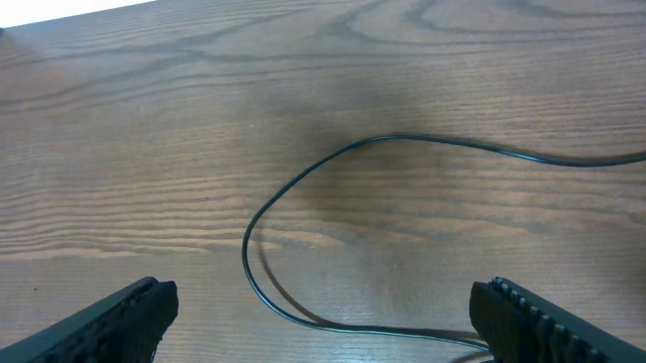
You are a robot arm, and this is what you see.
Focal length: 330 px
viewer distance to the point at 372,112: 343 millimetres
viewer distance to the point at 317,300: 293 millimetres
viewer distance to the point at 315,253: 307 millimetres
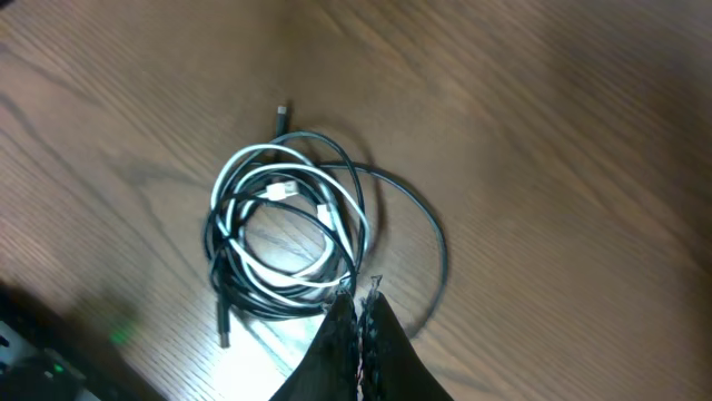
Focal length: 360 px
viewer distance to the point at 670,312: 298 millimetres
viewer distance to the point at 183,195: 332 millimetres
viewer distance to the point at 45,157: 343 millimetres
